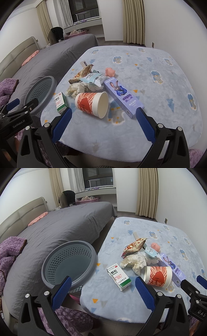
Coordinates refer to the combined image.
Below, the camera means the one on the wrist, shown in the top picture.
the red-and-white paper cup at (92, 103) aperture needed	58 millimeters
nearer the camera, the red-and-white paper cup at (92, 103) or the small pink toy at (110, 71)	the red-and-white paper cup
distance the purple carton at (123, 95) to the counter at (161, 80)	214 millimeters
